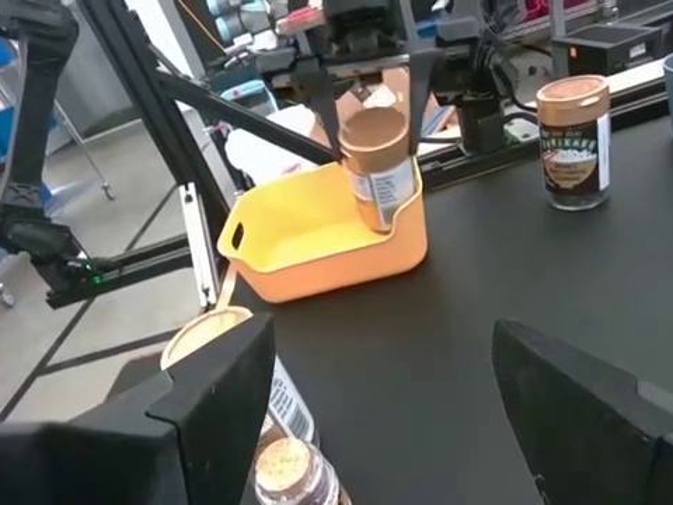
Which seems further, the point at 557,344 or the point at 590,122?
the point at 590,122

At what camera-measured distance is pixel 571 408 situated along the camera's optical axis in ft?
0.24

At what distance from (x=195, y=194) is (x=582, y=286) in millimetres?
424

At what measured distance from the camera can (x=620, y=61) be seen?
5.861 ft

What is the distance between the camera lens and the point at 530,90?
10.149 ft

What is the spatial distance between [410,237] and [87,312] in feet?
8.46

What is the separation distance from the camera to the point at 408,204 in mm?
389

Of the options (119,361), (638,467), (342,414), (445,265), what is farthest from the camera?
(119,361)

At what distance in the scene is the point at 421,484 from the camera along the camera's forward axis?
0.865 feet

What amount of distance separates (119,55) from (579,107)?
0.44 m

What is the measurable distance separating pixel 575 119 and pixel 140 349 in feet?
6.73

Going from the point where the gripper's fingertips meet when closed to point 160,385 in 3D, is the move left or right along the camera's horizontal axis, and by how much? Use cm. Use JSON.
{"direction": "left", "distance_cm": 3.9}

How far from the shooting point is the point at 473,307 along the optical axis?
36.9 cm

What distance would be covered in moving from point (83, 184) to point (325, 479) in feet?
15.45

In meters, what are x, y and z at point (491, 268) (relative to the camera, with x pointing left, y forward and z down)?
(-0.137, 0.400, 0.014)

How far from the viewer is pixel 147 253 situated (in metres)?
0.65

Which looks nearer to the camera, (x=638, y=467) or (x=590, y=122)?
(x=638, y=467)

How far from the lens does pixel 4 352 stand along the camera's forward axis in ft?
8.02

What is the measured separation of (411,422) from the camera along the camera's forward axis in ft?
0.99

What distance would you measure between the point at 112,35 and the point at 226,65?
209.2 cm

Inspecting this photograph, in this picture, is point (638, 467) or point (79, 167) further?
point (79, 167)

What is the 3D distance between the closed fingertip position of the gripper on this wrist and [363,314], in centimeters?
30.3

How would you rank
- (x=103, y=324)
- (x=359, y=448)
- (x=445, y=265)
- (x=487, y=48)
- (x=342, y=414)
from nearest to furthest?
(x=359, y=448) → (x=342, y=414) → (x=445, y=265) → (x=487, y=48) → (x=103, y=324)

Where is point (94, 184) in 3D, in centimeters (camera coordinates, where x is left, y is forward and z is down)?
(234.3, 442.9, -65.9)

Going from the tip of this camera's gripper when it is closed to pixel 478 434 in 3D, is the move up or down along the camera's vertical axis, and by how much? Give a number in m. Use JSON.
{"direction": "down", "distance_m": 0.093}

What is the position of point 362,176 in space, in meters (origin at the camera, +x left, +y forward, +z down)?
(-0.023, 0.399, -0.067)

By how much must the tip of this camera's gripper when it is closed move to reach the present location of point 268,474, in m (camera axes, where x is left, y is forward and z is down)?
(0.047, 0.123, 0.095)
